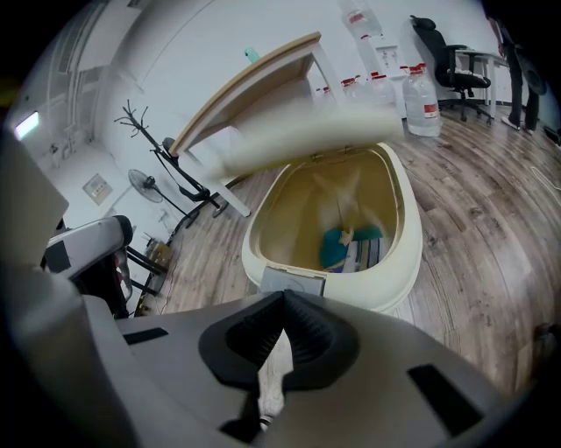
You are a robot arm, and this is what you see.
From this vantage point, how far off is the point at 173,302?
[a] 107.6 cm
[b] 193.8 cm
[a] 107.6 cm
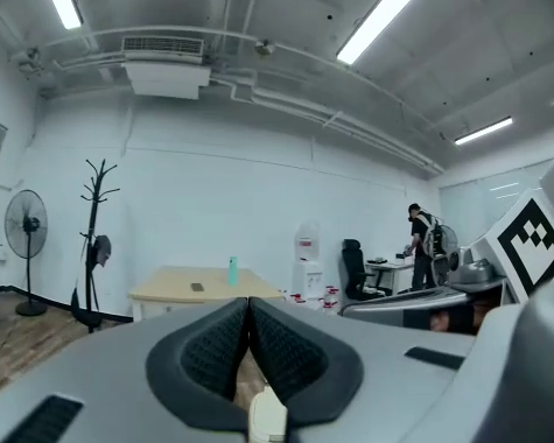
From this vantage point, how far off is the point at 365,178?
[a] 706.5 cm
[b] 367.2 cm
[b] 367.2 cm
